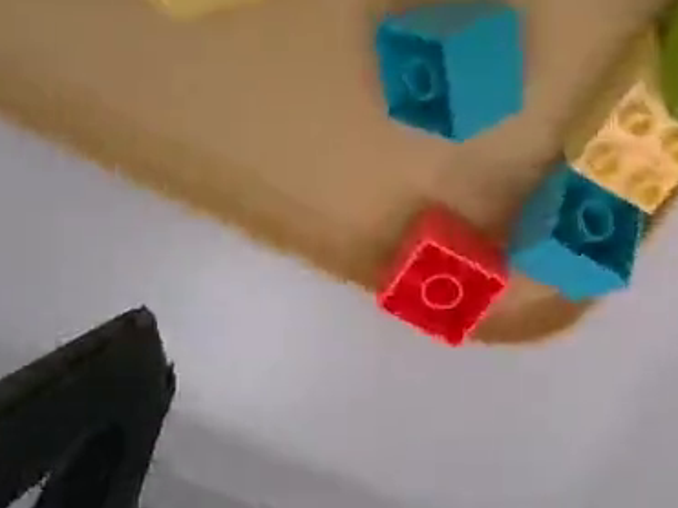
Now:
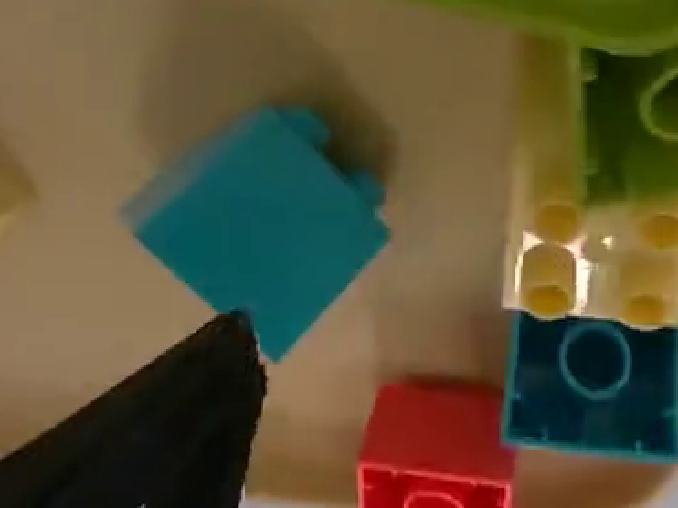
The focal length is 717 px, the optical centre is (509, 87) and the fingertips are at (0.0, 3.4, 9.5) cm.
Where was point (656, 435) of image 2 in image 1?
[616, 271]
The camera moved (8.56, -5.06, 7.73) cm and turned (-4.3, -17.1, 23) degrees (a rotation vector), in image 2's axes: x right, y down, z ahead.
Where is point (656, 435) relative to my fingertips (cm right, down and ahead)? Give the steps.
Match in image 1: (616, 271)
Lens distortion: small
With the camera's turn undone = (616, 271) rotated by (4.3, 17.1, -23) degrees = (905, 126)
Shift in y = 126 − 435 = -309 px
Pixels from centre = 126 − 87 = 39 px
Depth = (focal length × move down − pixels from centre × move ahead) ÷ shift = (717 × (-5.06) − 39 × 7.73) ÷ (-309) = (-3628.02 − 301.47) ÷ (-309) = -3929.49 ÷ (-309) = 12.7 cm
Right of the camera = (x − centre x) × depth ÷ focal length = (656 − 509) × 12.7 ÷ 717 = 2.6 cm
Down from the camera = (y − centre y) × depth ÷ focal length = (435 − 87) × 12.7 ÷ 717 = 6.2 cm
Offset = (right, down, depth) − fingertips = (2.6, 6.2, 12.7) − (0.0, 3.4, 9.5) = (2.6, 2.8, 3.2) cm
Between the fingers? no
